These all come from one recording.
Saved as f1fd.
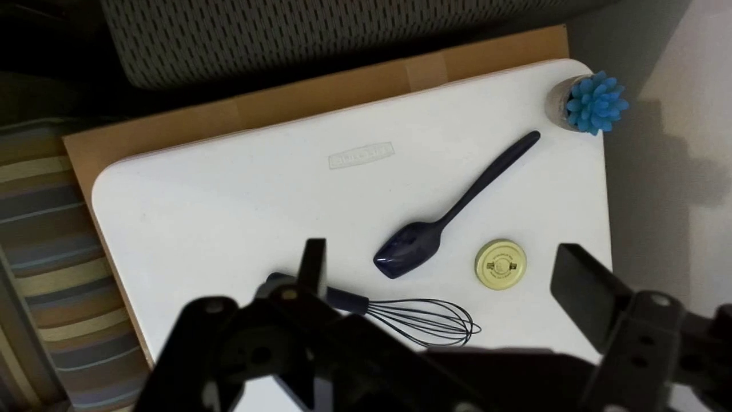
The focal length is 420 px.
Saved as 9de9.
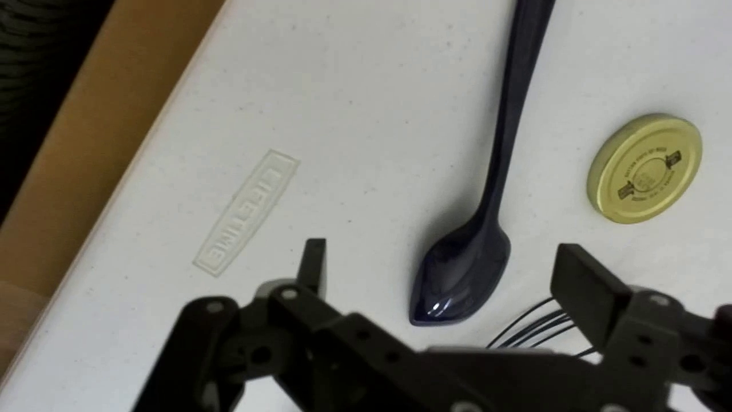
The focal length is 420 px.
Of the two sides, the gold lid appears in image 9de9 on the right.
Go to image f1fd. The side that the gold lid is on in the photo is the right.
